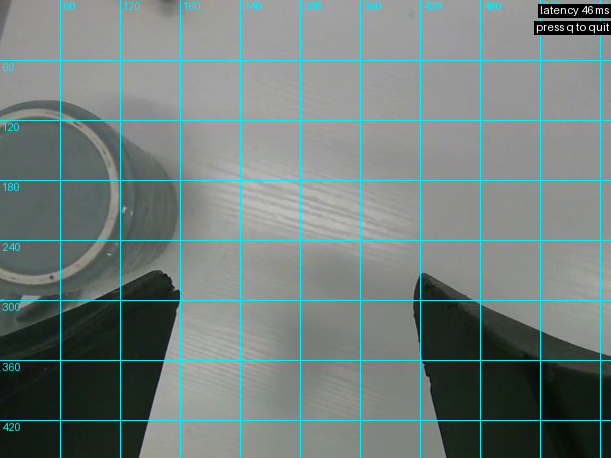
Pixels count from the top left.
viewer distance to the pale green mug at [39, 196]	8.2 inches
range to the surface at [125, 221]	8.2 inches
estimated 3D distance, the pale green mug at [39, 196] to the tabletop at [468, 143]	10.2 inches
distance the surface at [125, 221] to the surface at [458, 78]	9.1 inches
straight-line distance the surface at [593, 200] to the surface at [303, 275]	7.9 inches
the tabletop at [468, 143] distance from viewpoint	11.1 inches
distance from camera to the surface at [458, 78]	11.2 inches
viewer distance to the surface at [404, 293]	11.0 inches
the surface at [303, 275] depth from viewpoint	11.2 inches
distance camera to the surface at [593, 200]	10.9 inches
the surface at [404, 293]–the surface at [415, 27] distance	7.2 inches
